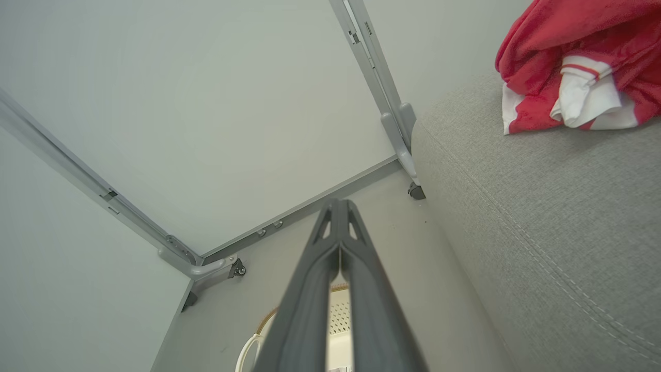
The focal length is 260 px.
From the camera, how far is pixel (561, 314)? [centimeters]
18.8 centimeters
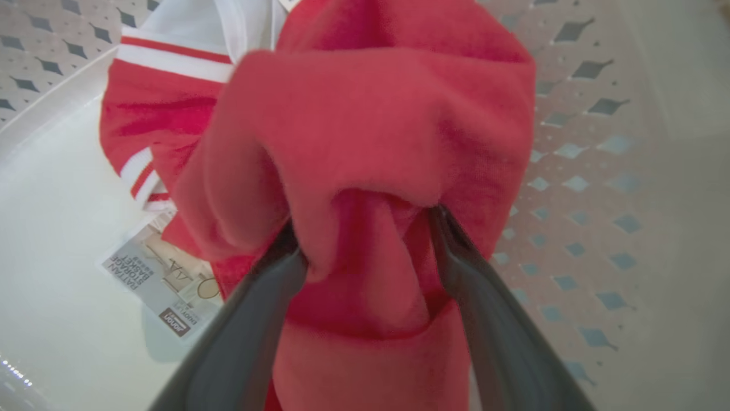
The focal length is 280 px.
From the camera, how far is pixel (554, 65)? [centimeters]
9.3 centimeters
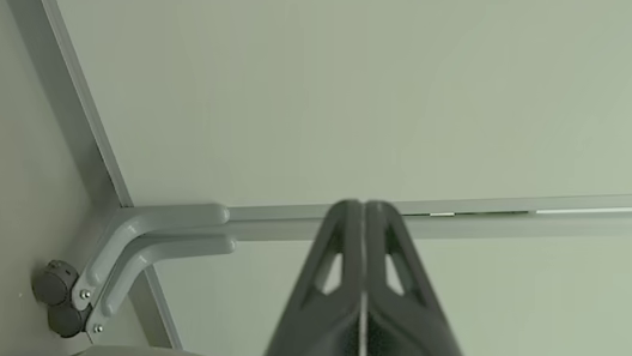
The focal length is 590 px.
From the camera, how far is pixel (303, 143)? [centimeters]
88.7 centimeters
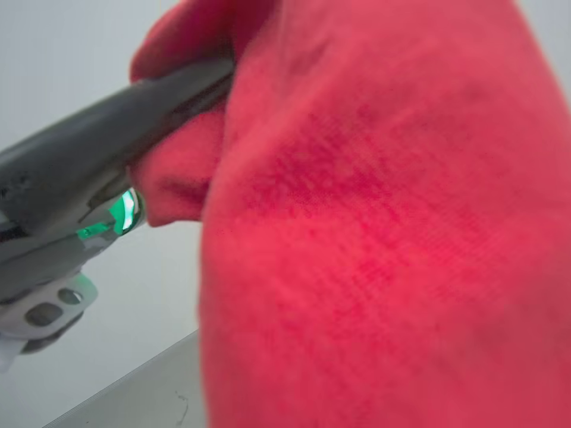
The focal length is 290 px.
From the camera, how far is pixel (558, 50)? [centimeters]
51.2 centimeters
